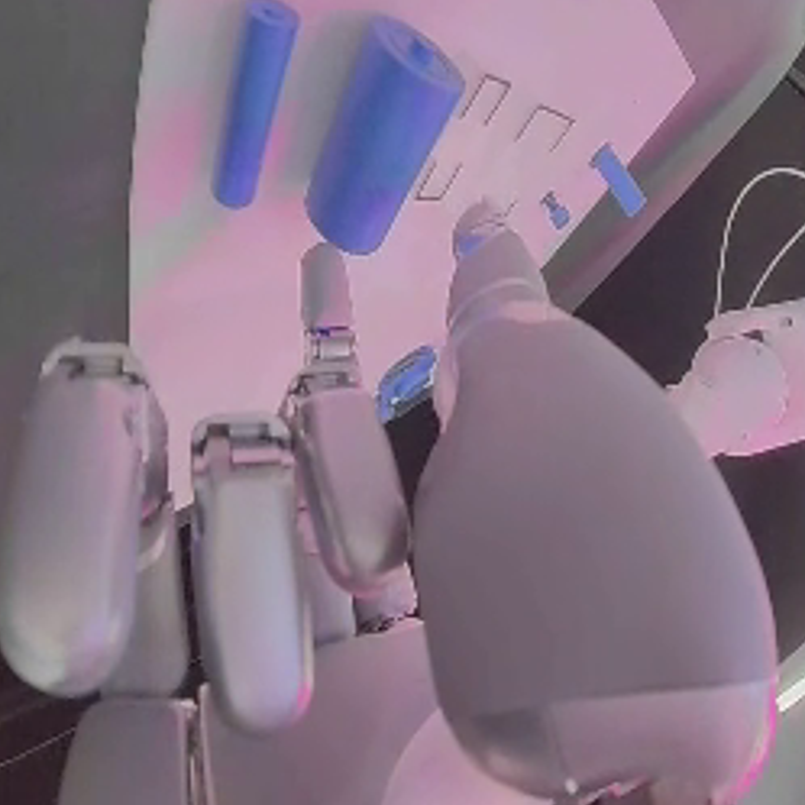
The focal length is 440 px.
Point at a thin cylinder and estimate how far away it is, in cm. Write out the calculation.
Position in the image: (257, 95)
Edges: (233, 209), (275, 3)
Apparent size = √((275 − 233)² + (209 − 3)²) = 210 px
Actual size ≈ 4.9 cm
Distance from the camera = focal length × actual size / apparent size = 440 × 4.9 / 210 = 10.3 cm
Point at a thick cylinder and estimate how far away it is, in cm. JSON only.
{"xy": [386, 134], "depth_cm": 12.0}
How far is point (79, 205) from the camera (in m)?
0.102
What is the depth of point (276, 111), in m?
0.123
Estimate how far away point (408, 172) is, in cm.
13.2
